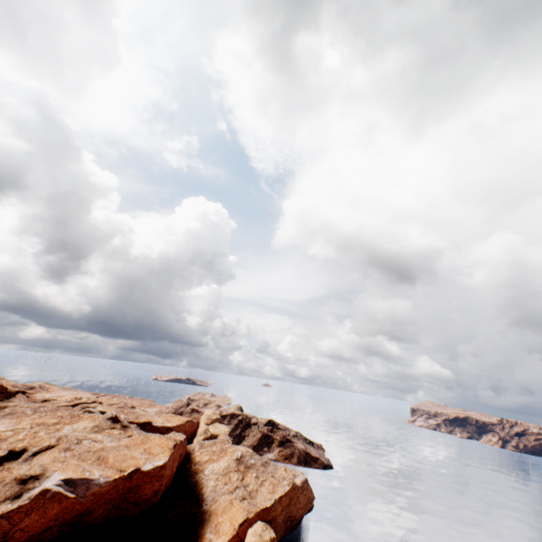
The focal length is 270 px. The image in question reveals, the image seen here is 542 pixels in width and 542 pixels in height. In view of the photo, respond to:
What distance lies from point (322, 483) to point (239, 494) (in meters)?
34.4

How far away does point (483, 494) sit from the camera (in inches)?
2965

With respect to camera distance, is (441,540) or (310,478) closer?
(441,540)

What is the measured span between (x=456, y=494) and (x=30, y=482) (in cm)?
9556

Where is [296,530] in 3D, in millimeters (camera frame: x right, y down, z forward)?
(4426, 44478, 46438)

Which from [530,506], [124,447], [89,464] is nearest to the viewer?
[89,464]

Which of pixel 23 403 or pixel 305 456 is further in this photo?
pixel 305 456

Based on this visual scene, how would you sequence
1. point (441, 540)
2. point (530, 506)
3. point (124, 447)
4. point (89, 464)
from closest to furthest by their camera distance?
1. point (89, 464)
2. point (124, 447)
3. point (441, 540)
4. point (530, 506)

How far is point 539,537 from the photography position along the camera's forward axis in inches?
2221

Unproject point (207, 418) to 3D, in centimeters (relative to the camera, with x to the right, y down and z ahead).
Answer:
(-1800, 4216, 7731)

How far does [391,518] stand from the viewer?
2169 inches

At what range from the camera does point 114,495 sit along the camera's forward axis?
33438 millimetres

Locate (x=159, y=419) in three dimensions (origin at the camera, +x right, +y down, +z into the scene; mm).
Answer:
(-29356, 39179, 71438)

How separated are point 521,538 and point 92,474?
266 ft

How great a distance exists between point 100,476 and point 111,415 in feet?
85.4

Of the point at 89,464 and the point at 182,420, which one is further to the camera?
the point at 182,420

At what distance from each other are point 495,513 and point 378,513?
32.9 m

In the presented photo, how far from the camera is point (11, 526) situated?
24188 mm

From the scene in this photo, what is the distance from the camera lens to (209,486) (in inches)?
1865

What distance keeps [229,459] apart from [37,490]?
36768 mm

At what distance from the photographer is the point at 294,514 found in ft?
150

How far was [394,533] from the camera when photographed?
5000 cm

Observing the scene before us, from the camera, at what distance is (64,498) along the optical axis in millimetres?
27125
